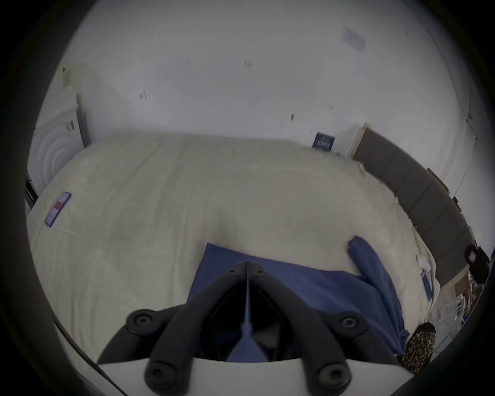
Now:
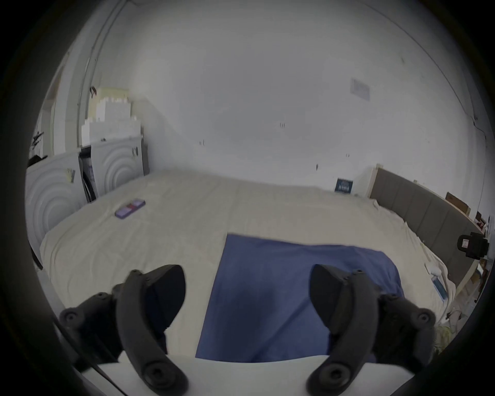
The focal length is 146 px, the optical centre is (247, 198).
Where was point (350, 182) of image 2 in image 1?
[332, 139]
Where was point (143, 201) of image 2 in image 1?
[69, 193]
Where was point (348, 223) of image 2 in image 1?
[335, 198]
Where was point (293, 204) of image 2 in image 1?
[259, 167]
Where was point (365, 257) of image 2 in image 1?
[362, 259]
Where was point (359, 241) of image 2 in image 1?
[351, 227]
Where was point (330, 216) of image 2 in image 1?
[311, 187]
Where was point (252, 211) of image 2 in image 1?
[197, 185]
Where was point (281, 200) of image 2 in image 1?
[243, 162]
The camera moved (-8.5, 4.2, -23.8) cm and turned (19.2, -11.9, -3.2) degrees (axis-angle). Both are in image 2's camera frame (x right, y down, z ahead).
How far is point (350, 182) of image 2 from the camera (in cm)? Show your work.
In image 1: (332, 139)
Lens distortion: too large to triangulate
Estimated depth ≈ 112.8 cm
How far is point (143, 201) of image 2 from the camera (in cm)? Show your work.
In image 1: (69, 193)
Lens distortion: too large to triangulate
Estimated depth ≈ 63.5 cm
